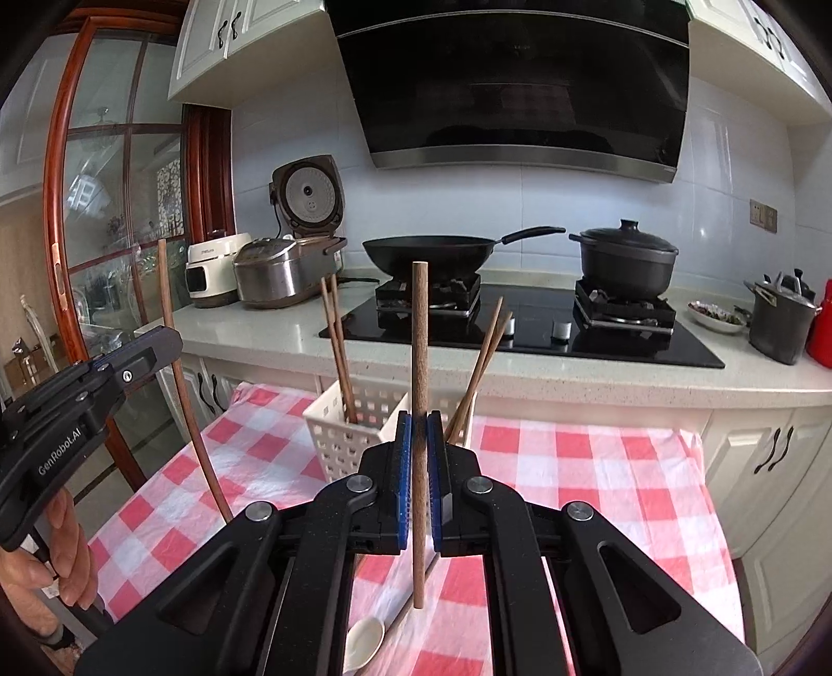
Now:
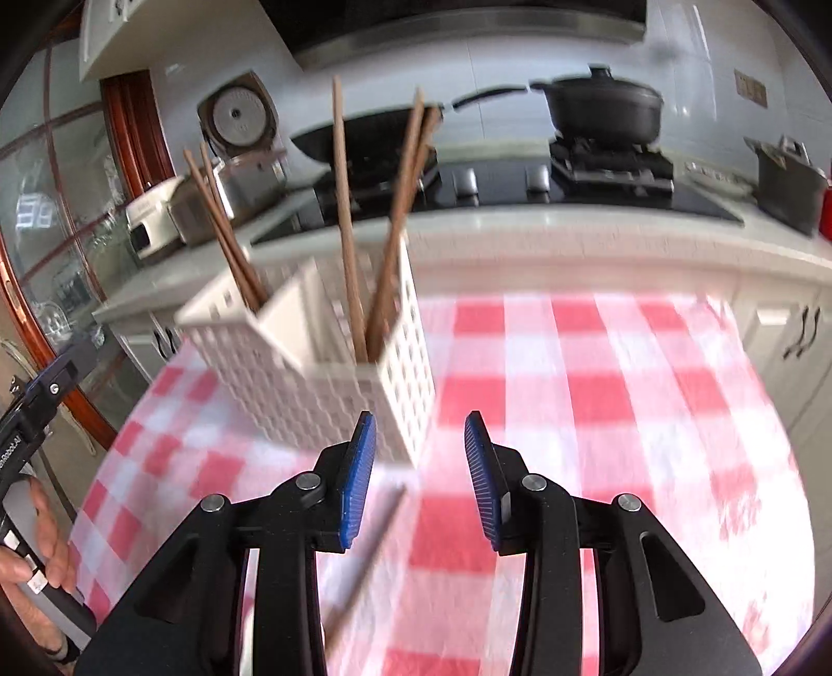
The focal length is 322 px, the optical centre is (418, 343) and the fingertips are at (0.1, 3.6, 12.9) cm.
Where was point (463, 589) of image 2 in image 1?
[475, 614]
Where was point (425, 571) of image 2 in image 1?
[451, 603]
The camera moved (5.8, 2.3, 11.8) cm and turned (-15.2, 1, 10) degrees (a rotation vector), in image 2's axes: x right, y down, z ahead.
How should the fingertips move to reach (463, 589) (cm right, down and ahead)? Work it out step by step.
Match in image 1: (475, 614)
Lens distortion: too large to triangulate
Estimated depth ≈ 15.2 cm
Right of the camera ≈ 2.7 cm
Down from the camera ≈ 15.0 cm
Offset = (right, down, depth) − fingertips = (2.7, 15.0, 15.2) − (0.1, 3.6, 12.9) = (2.6, 11.4, 2.3) cm
Would the fingertips close on that exact spot? no
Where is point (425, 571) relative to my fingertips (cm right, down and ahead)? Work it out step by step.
Match in image 1: (451, 603)
Lens distortion: too large to triangulate
Estimated depth ≈ 16.6 cm
Right of the camera ≈ 0.5 cm
Down from the camera ≈ 14.4 cm
Offset = (right, down, depth) − fingertips = (0.5, 14.4, 16.6) − (0.1, 3.6, 12.9) = (0.4, 10.8, 3.7) cm
Would the fingertips close on that exact spot? no
